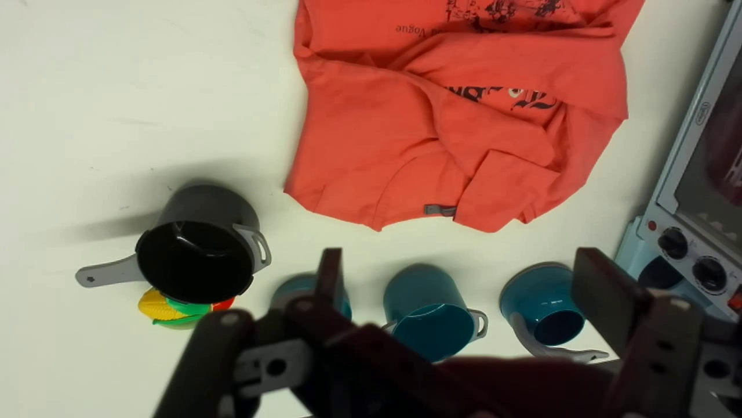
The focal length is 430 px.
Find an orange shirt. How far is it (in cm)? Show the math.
Pixel: (467, 114)
Endpoints: (306, 115), (626, 115)
Apparent size = 626 − 306 = 320 px
Physical size ≈ 36.5 cm
Distance = focal length × physical size / apparent size = 430 × 36.5 / 320 = 49.0 cm
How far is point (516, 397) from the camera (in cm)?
8.6
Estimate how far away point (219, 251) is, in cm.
50.6
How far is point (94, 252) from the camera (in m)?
0.51
